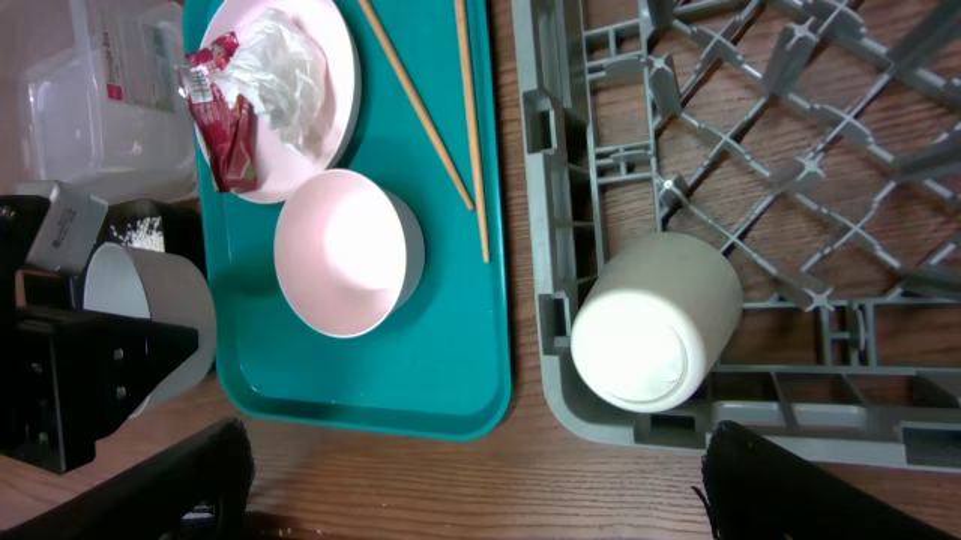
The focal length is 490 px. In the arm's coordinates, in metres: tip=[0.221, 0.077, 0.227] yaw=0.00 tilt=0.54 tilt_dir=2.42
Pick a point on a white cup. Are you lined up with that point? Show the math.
White cup: pixel (658, 315)
Where the gripper would land: (595, 329)
Offset right in the image: about 0.025 m
Offset up in the image: about 0.008 m
Image right, in the arm's axes = (cos(yaw), sin(yaw)) = (cos(0.00), sin(0.00)) = (1.000, 0.000)
Image up, in the arm's axes = (-sin(yaw), cos(yaw)) = (0.000, 1.000)
Move = offset right * image right + offset up * image up = 0.025 * (1.000, 0.000) + 0.008 * (0.000, 1.000) = (0.025, 0.008) m
Goal = tip + move = (0.221, 0.077) + (0.025, 0.008) = (0.246, 0.085) m
Length of the move = sqrt(0.025^2 + 0.008^2) = 0.026 m
Lined up (within 0.02 m)? 0.026 >= 0.02, so no
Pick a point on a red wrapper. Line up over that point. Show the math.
Red wrapper: pixel (225, 125)
Where the gripper would land: (595, 329)
Offset right in the image: about -0.335 m
Offset up in the image: about 0.130 m
Image right, in the arm's axes = (cos(yaw), sin(yaw)) = (cos(0.00), sin(0.00)) = (1.000, 0.000)
Image up, in the arm's axes = (-sin(yaw), cos(yaw)) = (0.000, 1.000)
Move = offset right * image right + offset up * image up = -0.335 * (1.000, 0.000) + 0.130 * (0.000, 1.000) = (-0.335, 0.130) m
Goal = tip + move = (0.221, 0.077) + (-0.335, 0.130) = (-0.114, 0.207) m
Length of the move = sqrt((-0.335)^2 + 0.130^2) = 0.359 m
Lined up to begin with (within 0.02 m)? 0.359 >= 0.02, so no
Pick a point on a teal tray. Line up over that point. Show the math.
Teal tray: pixel (412, 380)
Where the gripper would land: (595, 329)
Offset right in the image: about -0.163 m
Offset up in the image: about -0.077 m
Image right, in the arm's axes = (cos(yaw), sin(yaw)) = (cos(0.00), sin(0.00)) = (1.000, 0.000)
Image up, in the arm's axes = (-sin(yaw), cos(yaw)) = (0.000, 1.000)
Move = offset right * image right + offset up * image up = -0.163 * (1.000, 0.000) + (-0.077) * (0.000, 1.000) = (-0.163, -0.077) m
Goal = tip + move = (0.221, 0.077) + (-0.163, -0.077) = (0.058, 0.000) m
Length of the move = sqrt((-0.163)^2 + (-0.077)^2) = 0.180 m
Lined up to begin with (within 0.02 m)? 0.180 >= 0.02, so no
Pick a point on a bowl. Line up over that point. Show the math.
Bowl: pixel (349, 239)
Where the gripper would land: (595, 329)
Offset right in the image: about -0.215 m
Offset up in the image: about 0.033 m
Image right, in the arm's axes = (cos(yaw), sin(yaw)) = (cos(0.00), sin(0.00)) = (1.000, 0.000)
Image up, in the arm's axes = (-sin(yaw), cos(yaw)) = (0.000, 1.000)
Move = offset right * image right + offset up * image up = -0.215 * (1.000, 0.000) + 0.033 * (0.000, 1.000) = (-0.215, 0.033) m
Goal = tip + move = (0.221, 0.077) + (-0.215, 0.033) = (0.006, 0.110) m
Length of the move = sqrt((-0.215)^2 + 0.033^2) = 0.218 m
Lined up to begin with (within 0.02 m)? 0.218 >= 0.02, so no
